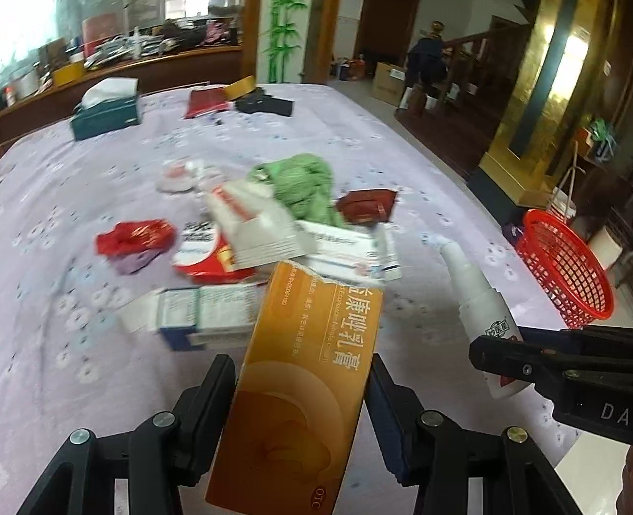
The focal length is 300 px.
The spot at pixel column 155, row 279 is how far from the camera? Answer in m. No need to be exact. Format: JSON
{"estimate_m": 0.24}
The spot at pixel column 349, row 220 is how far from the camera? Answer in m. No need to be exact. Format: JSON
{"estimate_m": 0.32}
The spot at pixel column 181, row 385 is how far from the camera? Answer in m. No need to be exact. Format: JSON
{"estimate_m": 0.18}
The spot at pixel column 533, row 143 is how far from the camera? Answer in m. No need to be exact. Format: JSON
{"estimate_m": 1.45}
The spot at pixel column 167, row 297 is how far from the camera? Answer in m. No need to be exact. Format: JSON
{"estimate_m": 0.19}
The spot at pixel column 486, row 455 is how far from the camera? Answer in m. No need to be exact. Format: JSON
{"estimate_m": 0.06}
